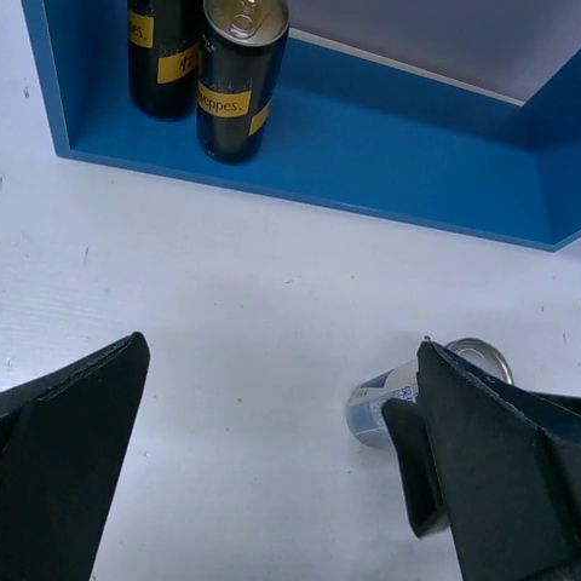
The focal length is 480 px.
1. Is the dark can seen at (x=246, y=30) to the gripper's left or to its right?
left
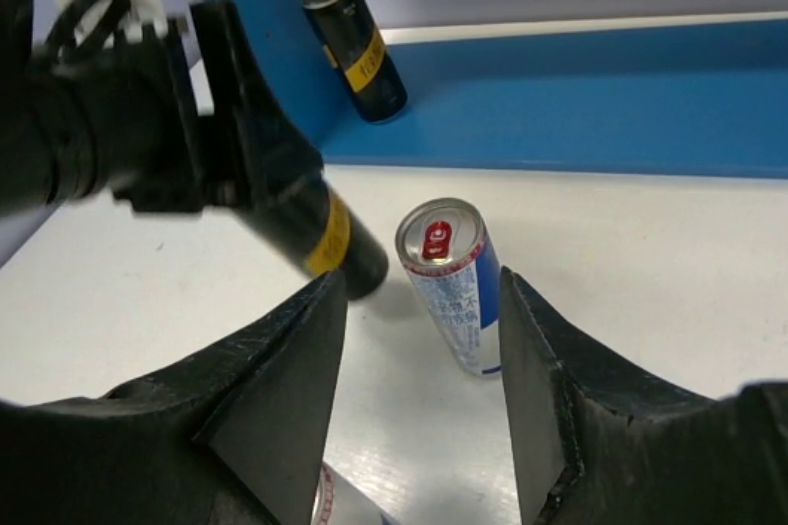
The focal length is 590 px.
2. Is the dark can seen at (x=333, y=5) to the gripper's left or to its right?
left
